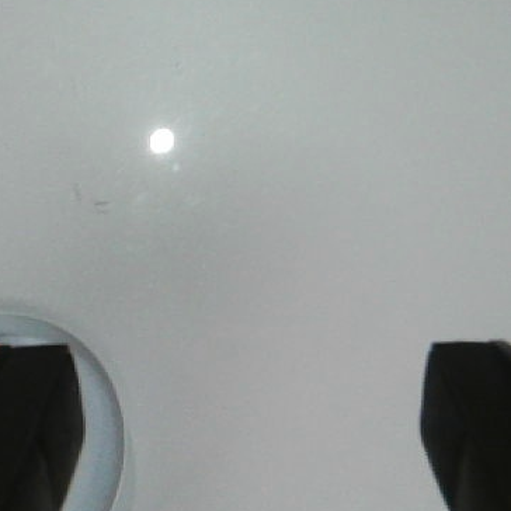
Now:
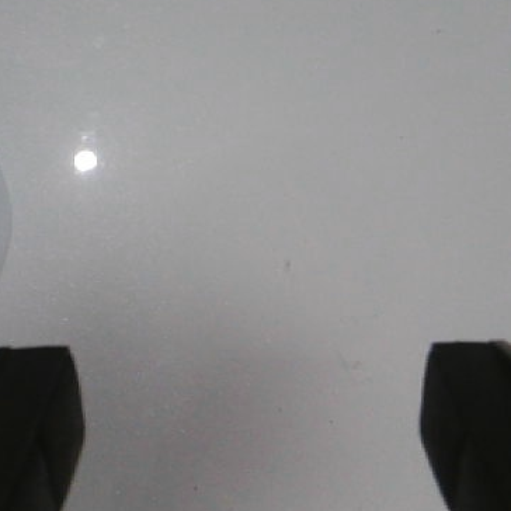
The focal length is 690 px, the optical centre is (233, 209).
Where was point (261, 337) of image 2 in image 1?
out of view
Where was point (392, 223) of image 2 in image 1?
out of view
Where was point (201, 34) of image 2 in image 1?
[333, 348]
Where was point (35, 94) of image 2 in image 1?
[178, 378]
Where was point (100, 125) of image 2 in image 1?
[228, 427]
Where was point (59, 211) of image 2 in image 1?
[180, 510]
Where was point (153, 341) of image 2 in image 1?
out of view
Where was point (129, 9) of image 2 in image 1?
[274, 304]
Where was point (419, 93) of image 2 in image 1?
out of view
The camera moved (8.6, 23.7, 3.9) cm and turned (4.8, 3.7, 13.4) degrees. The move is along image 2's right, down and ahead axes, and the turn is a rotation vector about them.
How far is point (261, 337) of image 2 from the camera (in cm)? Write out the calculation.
In image 1: out of view, so can't triangulate
Depth ~ 35.7 cm
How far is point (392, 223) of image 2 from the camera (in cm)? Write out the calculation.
In image 1: out of view, so can't triangulate
Depth ~ 38.5 cm
